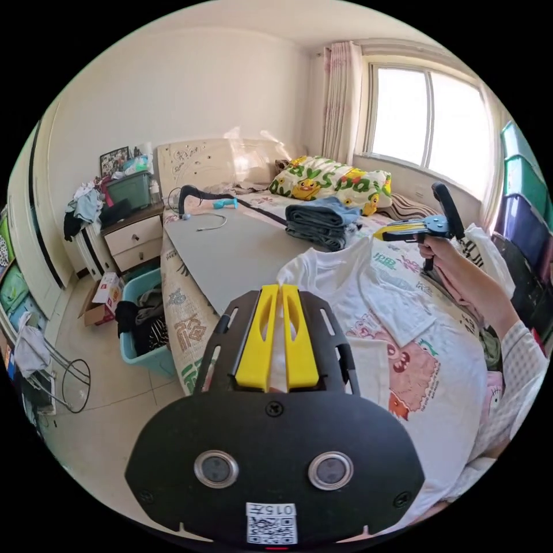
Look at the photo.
<question>the depth at point (154,175)? Tell me briefly.</question>
<answer>Seen from the camera, point (154,175) lies at a depth of 1.3 meters.</answer>
<question>the depth at point (195,169)? Tell me briefly.</question>
<answer>Point (195,169) has a depth from the camera of 1.6 meters.</answer>
<question>camera-to-point (186,163) minus camera-to-point (227,258)? Tell me briefly.</question>
<answer>The difference in camera distance, point (186,163) minus point (227,258), is 0.9 meters.</answer>
<question>What's the distance from my viewpoint to point (286,225)? Tell me briefly.</question>
<answer>The distance from the camera to point (286,225) is 1.0 meters.</answer>
<question>How far is point (286,225) to point (154,175)? Tell me briefly.</question>
<answer>In the real scene, point (286,225) and point (154,175) are separated by 1.9 meters, point to point.</answer>
<question>How far from the camera would you say point (317,184) is? Tell me briefly.</question>
<answer>Point (317,184) is at a depth of 1.5 meters.</answer>
<question>What distance is point (152,364) from the camera at? Tell me briefly.</question>
<answer>From the lens, point (152,364) is about 0.6 meters away.</answer>
